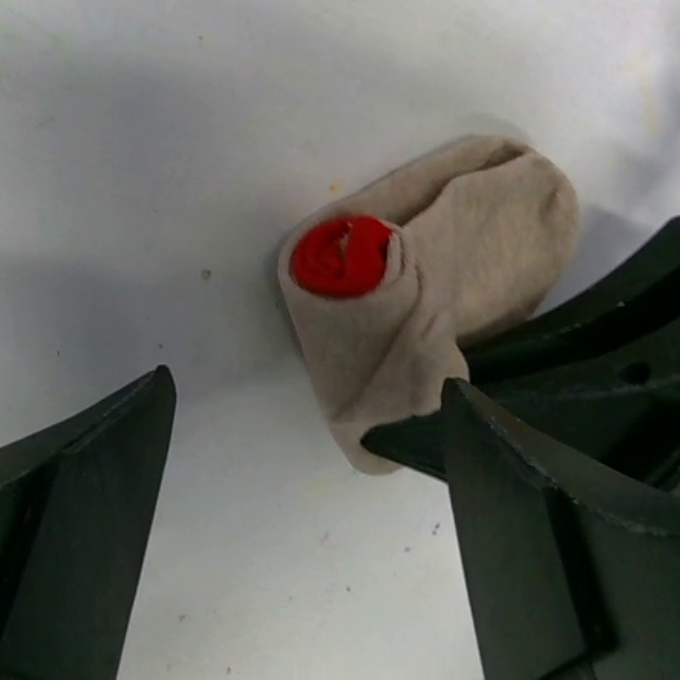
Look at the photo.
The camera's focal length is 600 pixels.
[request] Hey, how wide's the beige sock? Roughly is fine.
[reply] 10 cm
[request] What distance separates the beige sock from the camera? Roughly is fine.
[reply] 19 cm
